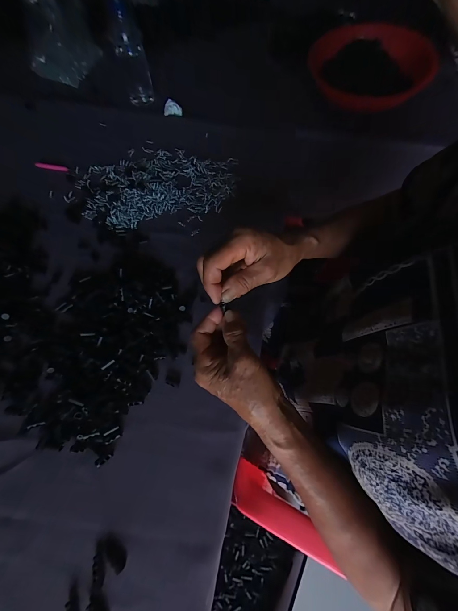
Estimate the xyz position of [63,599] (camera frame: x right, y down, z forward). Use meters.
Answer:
(-0.157, 0.276, 0.281)

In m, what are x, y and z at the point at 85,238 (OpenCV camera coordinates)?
(-0.231, -0.112, 0.432)

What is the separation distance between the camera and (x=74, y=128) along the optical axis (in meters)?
0.547

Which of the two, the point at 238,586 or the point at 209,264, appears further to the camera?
the point at 238,586

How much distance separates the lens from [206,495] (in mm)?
306

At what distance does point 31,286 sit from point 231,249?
0.324 meters

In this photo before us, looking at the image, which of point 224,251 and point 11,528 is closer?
point 224,251

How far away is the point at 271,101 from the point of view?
2.349ft

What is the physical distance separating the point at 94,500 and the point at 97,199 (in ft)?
1.425

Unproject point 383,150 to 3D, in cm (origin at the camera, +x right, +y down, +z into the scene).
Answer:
(31.1, -31.5, 50.7)

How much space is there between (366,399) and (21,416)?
37.9cm

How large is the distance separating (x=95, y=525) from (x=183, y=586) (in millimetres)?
105

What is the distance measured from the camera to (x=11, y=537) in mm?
298

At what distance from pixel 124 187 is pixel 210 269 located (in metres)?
0.324

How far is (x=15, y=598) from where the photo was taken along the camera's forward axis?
0.283 m

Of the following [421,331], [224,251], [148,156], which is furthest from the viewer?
[148,156]

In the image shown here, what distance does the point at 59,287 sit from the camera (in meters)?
0.399

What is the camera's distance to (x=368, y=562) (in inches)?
9.14

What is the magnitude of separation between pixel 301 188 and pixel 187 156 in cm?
26.5

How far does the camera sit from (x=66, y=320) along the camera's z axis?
14.77 inches

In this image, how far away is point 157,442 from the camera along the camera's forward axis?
0.328 m

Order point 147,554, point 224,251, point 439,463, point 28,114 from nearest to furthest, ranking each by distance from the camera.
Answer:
point 439,463
point 224,251
point 147,554
point 28,114

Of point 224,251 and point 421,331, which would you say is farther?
point 224,251
